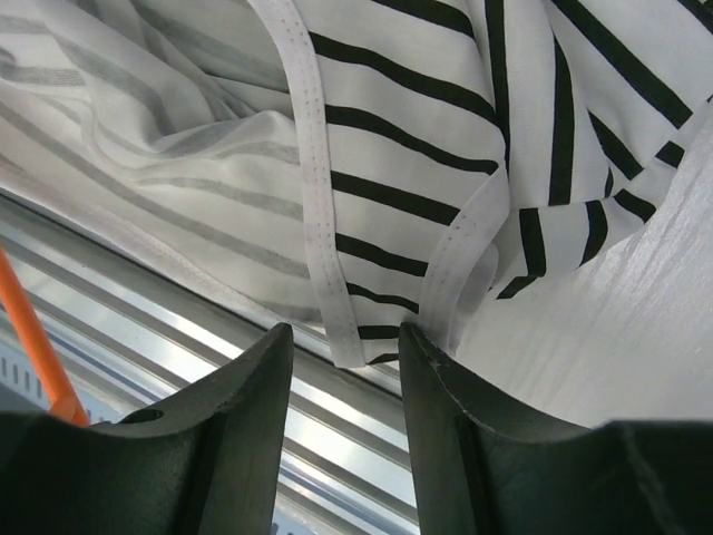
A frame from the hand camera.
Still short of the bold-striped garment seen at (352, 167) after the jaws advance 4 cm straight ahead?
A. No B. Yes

A. No

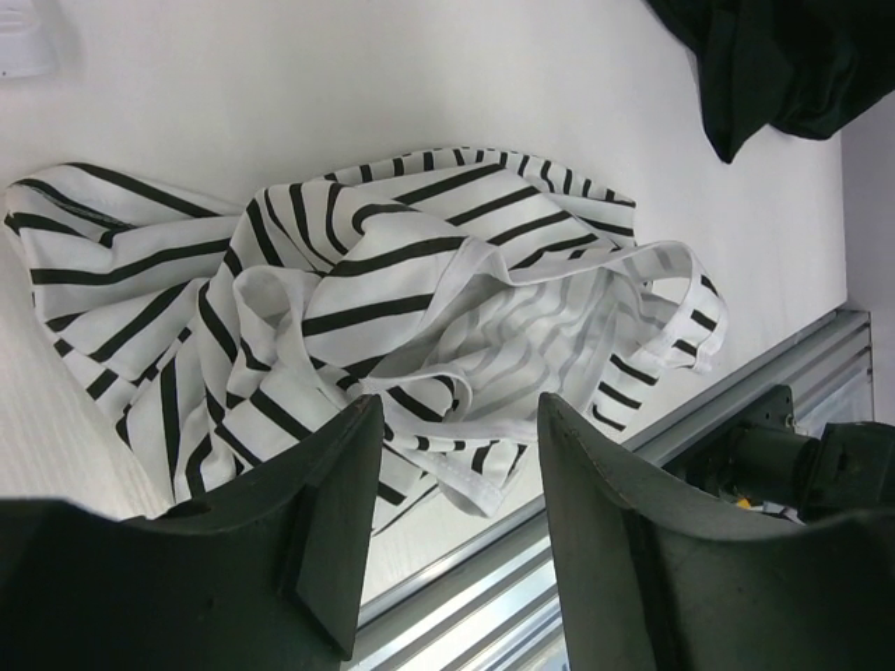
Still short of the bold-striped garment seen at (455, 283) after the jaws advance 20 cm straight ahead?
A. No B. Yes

A. No

